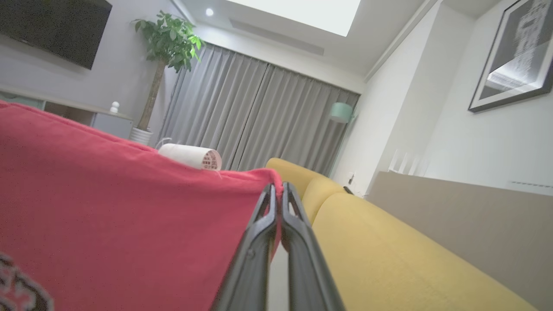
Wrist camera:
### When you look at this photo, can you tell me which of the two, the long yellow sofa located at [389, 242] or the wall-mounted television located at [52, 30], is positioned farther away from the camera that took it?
The wall-mounted television.

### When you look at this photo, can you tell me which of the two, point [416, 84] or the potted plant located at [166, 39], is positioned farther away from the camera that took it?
The potted plant located at [166, 39].

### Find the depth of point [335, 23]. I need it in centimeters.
240.9 centimeters.

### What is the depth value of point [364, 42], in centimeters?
251.7 centimeters.

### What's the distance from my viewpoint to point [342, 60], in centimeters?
306.9 centimeters.

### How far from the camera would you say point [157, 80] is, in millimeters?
2939 millimeters.

